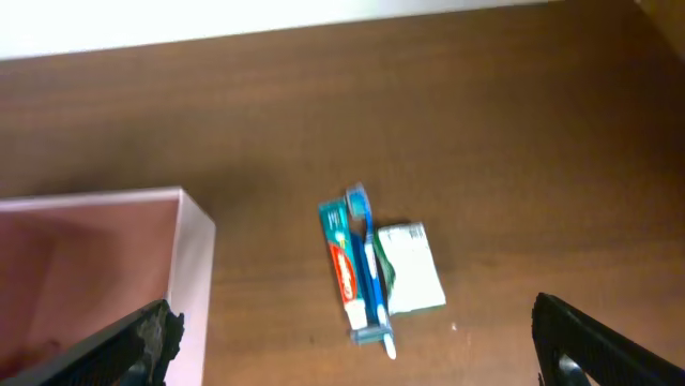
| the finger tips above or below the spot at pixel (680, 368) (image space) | above |
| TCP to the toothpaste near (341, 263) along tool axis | 23.4 cm |
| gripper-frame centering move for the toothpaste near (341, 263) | 0.1 cm to the right; 15.2 cm down |
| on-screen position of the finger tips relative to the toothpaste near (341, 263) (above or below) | below |
